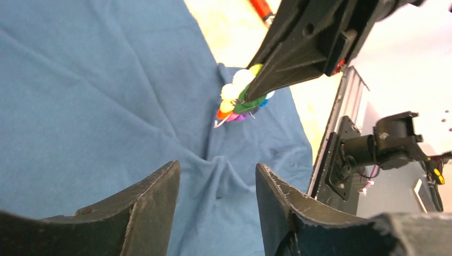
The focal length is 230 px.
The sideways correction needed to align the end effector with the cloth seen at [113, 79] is 0.123 m to the left.
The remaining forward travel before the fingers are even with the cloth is 0.134 m.
